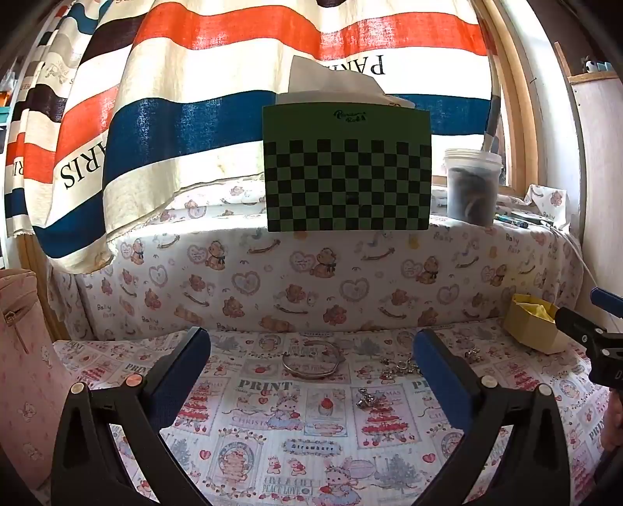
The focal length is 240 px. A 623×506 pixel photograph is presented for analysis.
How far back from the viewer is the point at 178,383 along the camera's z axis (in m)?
0.072

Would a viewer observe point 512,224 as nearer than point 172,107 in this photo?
No

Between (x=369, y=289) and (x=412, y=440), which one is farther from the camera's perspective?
(x=369, y=289)

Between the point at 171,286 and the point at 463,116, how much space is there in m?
0.491

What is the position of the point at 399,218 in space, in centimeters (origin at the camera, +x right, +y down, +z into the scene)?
(9.4, -4.4, 23.8)

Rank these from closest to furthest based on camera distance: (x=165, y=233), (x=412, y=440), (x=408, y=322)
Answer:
1. (x=412, y=440)
2. (x=165, y=233)
3. (x=408, y=322)

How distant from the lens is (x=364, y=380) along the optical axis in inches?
8.69

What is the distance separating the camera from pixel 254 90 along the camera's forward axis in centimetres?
22.2

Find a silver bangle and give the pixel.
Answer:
[313,360]

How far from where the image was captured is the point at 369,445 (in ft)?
0.475

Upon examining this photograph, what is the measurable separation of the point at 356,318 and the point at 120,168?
315mm

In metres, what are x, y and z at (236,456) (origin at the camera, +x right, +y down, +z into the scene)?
(-0.058, 0.153, 0.133)

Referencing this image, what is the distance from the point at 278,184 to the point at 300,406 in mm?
214

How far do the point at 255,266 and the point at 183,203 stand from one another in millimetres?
204

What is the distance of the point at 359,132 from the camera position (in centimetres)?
20.7

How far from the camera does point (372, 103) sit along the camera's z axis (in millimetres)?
206

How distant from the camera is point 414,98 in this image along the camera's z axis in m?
0.268

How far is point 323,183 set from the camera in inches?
8.95
